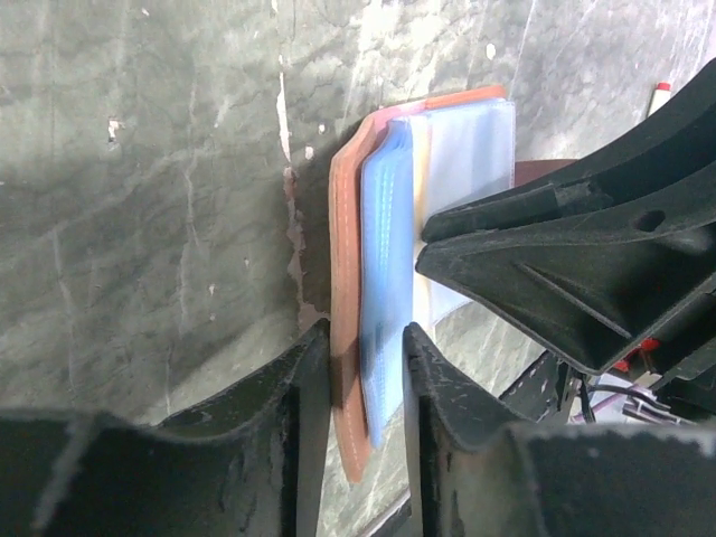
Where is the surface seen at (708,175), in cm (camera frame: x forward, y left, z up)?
(13.3, -10.2, 2.7)

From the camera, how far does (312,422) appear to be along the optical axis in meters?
0.112

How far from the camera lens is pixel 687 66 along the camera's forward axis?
1.560ft

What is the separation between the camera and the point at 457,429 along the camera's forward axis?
0.224 feet

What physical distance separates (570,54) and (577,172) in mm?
138

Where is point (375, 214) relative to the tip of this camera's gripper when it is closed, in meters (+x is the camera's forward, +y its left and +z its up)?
(0.009, -0.003, 0.036)

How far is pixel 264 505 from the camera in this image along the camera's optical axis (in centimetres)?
6.9

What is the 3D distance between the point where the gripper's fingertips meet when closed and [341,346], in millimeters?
19

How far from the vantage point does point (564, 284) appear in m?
0.167

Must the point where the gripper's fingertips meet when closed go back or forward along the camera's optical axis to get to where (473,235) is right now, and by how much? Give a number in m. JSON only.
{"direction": "forward", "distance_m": 0.024}

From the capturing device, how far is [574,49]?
27.5 centimetres

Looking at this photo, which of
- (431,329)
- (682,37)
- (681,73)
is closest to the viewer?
(431,329)

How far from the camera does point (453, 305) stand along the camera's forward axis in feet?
0.777

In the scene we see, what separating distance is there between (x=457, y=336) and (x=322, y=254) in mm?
122

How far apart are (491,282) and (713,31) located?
21.90 inches

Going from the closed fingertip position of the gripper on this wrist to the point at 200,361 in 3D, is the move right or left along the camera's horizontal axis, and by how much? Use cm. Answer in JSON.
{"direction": "left", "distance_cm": 5.1}

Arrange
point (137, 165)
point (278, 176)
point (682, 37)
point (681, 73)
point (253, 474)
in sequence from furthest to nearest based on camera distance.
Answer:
1. point (681, 73)
2. point (682, 37)
3. point (278, 176)
4. point (137, 165)
5. point (253, 474)

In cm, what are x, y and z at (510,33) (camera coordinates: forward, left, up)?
(22.2, -7.2, 11.1)

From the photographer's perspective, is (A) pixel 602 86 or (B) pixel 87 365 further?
(A) pixel 602 86

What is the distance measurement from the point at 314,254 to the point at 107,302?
0.068 metres

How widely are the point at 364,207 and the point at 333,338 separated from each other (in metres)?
0.045

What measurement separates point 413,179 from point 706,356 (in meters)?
0.118

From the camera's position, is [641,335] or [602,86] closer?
[641,335]

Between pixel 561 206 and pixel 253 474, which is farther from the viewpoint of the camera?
pixel 561 206

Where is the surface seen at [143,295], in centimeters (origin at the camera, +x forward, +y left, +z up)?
(13.1, 5.6, -0.7)

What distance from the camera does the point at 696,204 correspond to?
0.430 ft

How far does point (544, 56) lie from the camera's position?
0.250 metres
